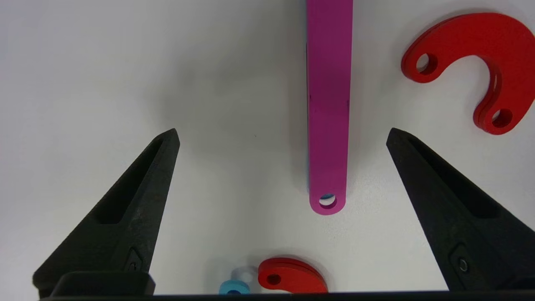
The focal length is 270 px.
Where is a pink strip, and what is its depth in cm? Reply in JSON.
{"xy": [329, 13], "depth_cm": 11.7}
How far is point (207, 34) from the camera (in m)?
0.131
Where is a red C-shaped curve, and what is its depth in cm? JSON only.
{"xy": [489, 36], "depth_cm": 12.3}
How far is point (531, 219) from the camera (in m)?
0.163
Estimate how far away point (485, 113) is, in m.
0.136
